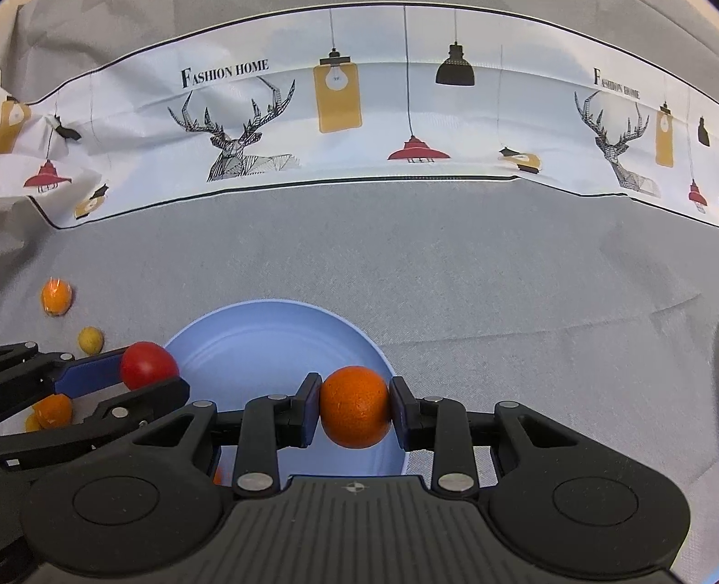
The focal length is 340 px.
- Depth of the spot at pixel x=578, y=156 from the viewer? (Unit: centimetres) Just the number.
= 43.5
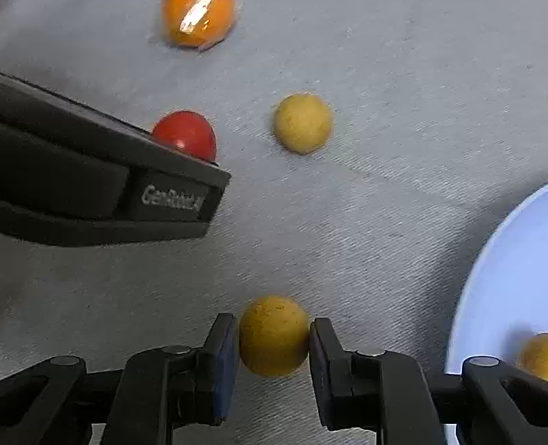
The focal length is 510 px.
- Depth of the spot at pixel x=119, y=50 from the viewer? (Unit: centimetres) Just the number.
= 27.4
